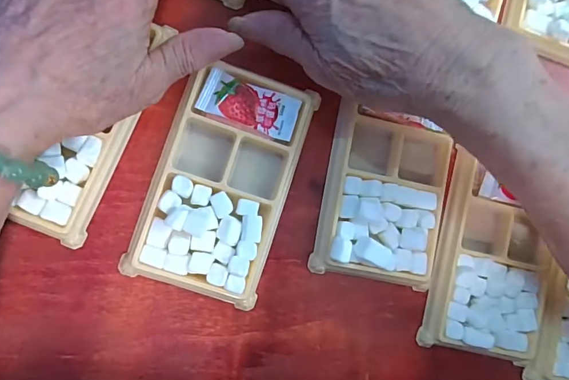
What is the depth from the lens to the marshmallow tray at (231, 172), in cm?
23.7
